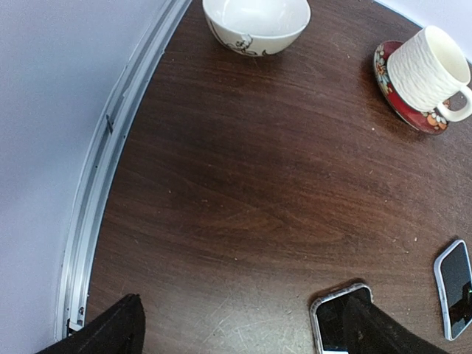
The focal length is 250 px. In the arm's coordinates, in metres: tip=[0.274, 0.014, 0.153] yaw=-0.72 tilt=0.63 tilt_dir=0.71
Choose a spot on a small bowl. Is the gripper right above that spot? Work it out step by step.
Small bowl: at (253, 27)
Spot straight below the gripper: (230, 267)
Gap right in the picture ≈ 0.021 m
Gap up in the picture ≈ 0.275 m
Picture right, in the arm's axes = (cos(yaw), sin(yaw)) = (cos(-0.72), sin(-0.72)) = (0.752, -0.659)
Picture up, in the arm's axes = (-sin(yaw), cos(yaw)) = (0.659, 0.752)
Move = gap right · picture right + gap up · picture up = 0.021 · (0.752, -0.659) + 0.275 · (0.659, 0.752) = (0.197, 0.193) m
New position = tip + move = (0.274, 0.014) + (0.197, 0.193) = (0.471, 0.207) m
Distance to move = √(0.197² + 0.193²) = 0.276 m
Lined up (within 0.02 m)? 0.276 ≥ 0.02, so no
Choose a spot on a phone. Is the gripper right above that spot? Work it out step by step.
Phone: at (453, 267)
Spot straight below the gripper: (230, 267)
Gap right in the picture ≈ 0.313 m
Gap up in the picture ≈ -0.029 m
Picture right, in the arm's axes = (cos(yaw), sin(yaw)) = (cos(-0.72), sin(-0.72)) = (0.752, -0.659)
Picture up, in the arm's axes = (-sin(yaw), cos(yaw)) = (0.659, 0.752)
Move = gap right · picture right + gap up · picture up = 0.313 · (0.752, -0.659) + (-0.029) · (0.659, 0.752) = (0.216, -0.228) m
New position = tip + move = (0.274, 0.014) + (0.216, -0.228) = (0.490, -0.214) m
Distance to move = √(0.216² + (-0.228)²) = 0.314 m
Lined up (within 0.02 m)? 0.314 ≥ 0.02, so no
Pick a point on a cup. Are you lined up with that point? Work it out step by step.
Cup: at (428, 68)
Spot straight below the gripper: (230, 267)
Gap right in the picture ≈ 0.226 m
Gap up in the picture ≈ 0.214 m
Picture right, in the arm's axes = (cos(yaw), sin(yaw)) = (cos(-0.72), sin(-0.72)) = (0.752, -0.659)
Picture up, in the arm's axes = (-sin(yaw), cos(yaw)) = (0.659, 0.752)
Move = gap right · picture right + gap up · picture up = 0.226 · (0.752, -0.659) + 0.214 · (0.659, 0.752) = (0.311, 0.012) m
New position = tip + move = (0.274, 0.014) + (0.311, 0.012) = (0.585, 0.026) m
Distance to move = √(0.311² + 0.012²) = 0.311 m
Lined up (within 0.02 m)? 0.311 ≥ 0.02, so no
